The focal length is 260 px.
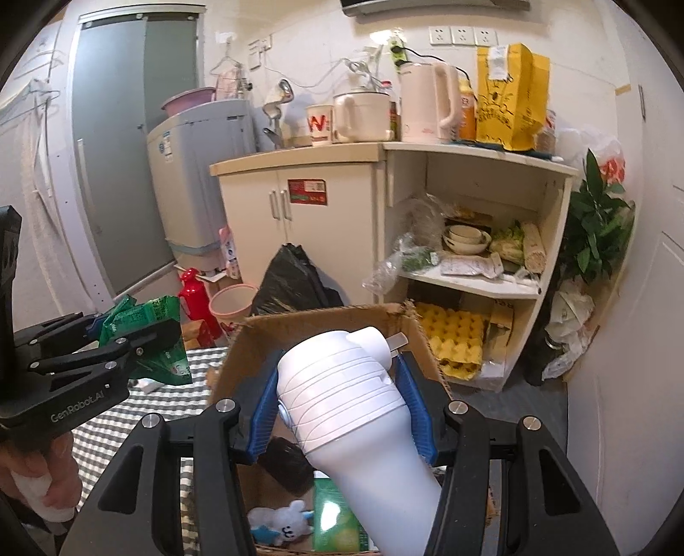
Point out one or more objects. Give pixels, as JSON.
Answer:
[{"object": "green carton", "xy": [338, 518]}]

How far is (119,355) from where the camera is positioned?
9.9 centimetres

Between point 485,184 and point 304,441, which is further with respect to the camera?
point 485,184

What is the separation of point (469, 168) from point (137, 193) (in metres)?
1.597

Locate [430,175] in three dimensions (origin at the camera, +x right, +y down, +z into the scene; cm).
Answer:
(33.6, -42.7, 90.4)

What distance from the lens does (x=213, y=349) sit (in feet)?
1.362

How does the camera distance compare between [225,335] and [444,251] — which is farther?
[225,335]

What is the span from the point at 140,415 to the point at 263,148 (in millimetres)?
1285

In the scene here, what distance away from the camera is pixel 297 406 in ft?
0.269

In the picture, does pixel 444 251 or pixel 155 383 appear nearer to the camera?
pixel 155 383

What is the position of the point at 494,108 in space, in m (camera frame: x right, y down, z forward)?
(0.400, -0.469, 0.487)

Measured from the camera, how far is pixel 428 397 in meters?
0.082

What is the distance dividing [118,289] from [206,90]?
1.174 metres

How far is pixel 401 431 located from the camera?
0.244 feet

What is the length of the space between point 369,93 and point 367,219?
0.357 metres

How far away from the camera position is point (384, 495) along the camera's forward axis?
0.210ft

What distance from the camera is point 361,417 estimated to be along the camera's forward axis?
0.073 metres

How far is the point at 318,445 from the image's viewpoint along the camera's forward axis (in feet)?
0.239
